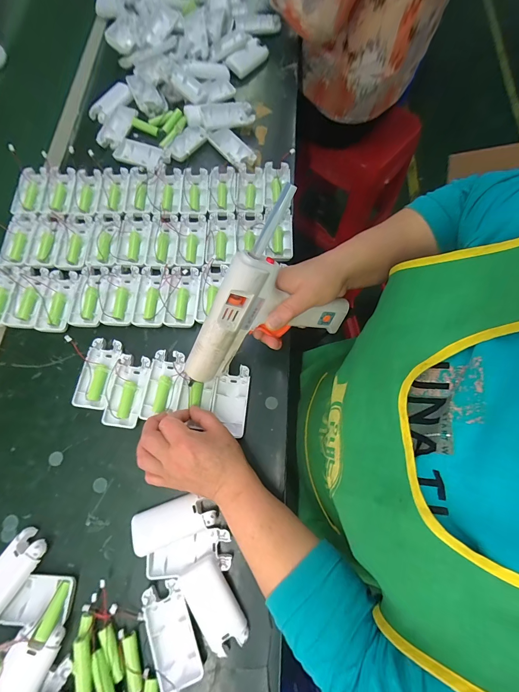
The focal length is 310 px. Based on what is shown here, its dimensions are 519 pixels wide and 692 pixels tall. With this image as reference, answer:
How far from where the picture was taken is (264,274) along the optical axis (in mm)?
308

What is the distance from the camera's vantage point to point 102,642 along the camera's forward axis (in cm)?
33.2

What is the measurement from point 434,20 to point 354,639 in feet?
3.143

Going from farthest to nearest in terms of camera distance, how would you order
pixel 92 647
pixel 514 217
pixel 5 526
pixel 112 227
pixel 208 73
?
pixel 208 73 → pixel 112 227 → pixel 5 526 → pixel 92 647 → pixel 514 217

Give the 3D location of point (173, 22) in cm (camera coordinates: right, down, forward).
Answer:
(-18.5, -69.2, 66.1)

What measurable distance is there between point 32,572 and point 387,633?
37.3 cm

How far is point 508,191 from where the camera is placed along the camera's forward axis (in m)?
0.288

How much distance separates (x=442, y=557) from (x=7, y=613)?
0.448 m

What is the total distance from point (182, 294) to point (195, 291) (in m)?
0.021

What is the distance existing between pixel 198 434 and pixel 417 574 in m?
0.234

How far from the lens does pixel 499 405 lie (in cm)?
20.3

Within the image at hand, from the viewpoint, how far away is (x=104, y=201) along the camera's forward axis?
516 mm

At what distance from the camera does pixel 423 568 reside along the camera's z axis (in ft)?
0.715

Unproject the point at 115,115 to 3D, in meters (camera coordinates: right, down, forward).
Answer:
(-0.276, -0.442, 0.592)

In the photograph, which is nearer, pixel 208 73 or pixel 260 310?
pixel 260 310

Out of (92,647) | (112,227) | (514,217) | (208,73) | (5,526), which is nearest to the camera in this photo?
(514,217)

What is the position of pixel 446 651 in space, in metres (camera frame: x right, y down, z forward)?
(0.121, 0.198, 0.200)

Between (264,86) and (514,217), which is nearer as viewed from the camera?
(514,217)

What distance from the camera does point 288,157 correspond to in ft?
1.709

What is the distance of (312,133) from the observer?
3.129 feet

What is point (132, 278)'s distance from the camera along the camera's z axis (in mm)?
477

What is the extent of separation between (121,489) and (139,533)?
2.45 inches

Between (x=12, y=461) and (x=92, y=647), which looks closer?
(x=92, y=647)
